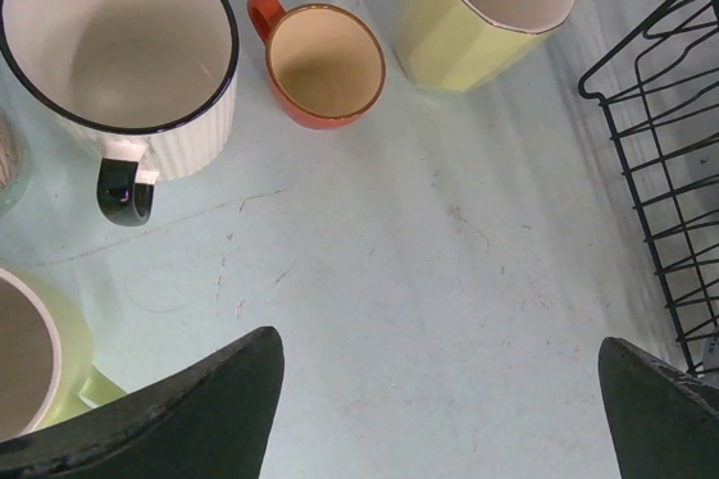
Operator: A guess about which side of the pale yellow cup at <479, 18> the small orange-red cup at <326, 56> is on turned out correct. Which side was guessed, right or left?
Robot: Left
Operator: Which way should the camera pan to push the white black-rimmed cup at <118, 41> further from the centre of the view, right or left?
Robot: Right
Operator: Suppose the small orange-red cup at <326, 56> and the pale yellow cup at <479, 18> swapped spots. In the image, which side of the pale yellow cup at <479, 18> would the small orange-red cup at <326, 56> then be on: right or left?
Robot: Right
